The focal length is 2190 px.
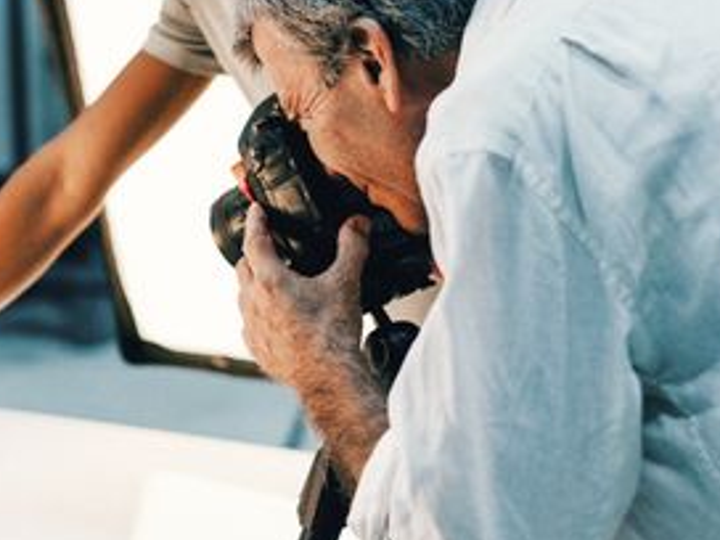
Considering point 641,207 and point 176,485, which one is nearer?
point 641,207

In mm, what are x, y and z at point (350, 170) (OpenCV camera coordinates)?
(-5, -51, 1125)

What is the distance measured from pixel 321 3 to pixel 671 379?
0.24 meters

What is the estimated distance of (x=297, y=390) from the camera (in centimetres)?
117

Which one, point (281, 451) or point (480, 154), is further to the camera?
point (281, 451)

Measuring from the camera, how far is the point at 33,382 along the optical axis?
3.64 metres

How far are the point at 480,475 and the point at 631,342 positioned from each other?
0.30 feet

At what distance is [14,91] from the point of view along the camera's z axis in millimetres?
3854

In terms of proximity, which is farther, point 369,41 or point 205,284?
point 205,284

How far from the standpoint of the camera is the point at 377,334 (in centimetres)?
126

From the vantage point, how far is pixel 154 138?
1646mm

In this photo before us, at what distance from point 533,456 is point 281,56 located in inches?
9.7

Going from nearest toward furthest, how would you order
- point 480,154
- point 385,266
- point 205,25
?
point 480,154 → point 385,266 → point 205,25

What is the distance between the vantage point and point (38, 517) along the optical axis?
1.59 m

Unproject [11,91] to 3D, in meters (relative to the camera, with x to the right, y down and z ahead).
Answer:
(-0.62, -0.32, 3.90)

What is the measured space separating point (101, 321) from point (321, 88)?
9.36ft

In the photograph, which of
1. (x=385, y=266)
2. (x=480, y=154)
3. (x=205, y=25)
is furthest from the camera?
(x=205, y=25)

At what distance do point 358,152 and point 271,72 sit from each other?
6cm

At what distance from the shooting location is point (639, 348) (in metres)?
0.99

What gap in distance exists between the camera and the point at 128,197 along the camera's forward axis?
1.78m

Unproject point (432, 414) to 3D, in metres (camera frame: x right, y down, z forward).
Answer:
(0.03, 0.06, 0.99)

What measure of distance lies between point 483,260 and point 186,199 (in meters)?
0.82

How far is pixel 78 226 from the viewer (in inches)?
64.9
